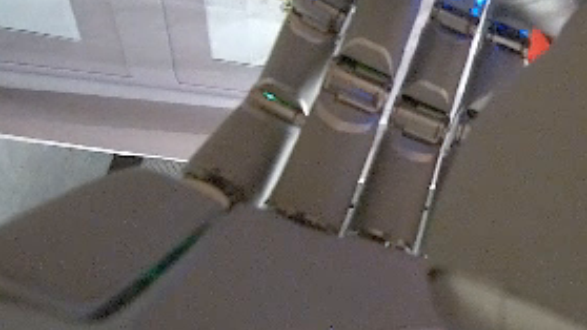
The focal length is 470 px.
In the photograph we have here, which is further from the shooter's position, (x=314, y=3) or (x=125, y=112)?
(x=125, y=112)

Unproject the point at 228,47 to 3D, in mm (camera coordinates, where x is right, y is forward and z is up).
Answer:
(-76, 649, 142)

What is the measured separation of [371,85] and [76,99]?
0.731 meters

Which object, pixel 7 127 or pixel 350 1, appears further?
pixel 7 127

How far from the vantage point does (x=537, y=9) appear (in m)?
0.095

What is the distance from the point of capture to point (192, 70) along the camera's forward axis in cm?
69.2

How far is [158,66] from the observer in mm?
696

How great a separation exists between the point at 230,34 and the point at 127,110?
0.221m

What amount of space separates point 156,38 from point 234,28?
100 mm

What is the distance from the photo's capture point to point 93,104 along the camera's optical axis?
0.778 m

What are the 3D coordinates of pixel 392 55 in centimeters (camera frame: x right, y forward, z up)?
(2.5, 11.5, 2.5)

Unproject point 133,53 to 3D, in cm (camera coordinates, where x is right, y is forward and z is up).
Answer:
(-19.1, 68.6, 13.5)

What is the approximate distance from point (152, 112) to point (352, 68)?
68.9 centimetres

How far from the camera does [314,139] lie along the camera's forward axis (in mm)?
113

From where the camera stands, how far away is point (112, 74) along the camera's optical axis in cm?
72.4

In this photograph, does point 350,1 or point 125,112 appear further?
point 125,112

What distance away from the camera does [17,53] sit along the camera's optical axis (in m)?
0.721

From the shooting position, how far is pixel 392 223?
0.376 feet

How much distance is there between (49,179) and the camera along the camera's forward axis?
134.9 cm

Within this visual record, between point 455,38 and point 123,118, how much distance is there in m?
0.726

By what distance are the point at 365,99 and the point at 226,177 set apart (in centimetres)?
3.5
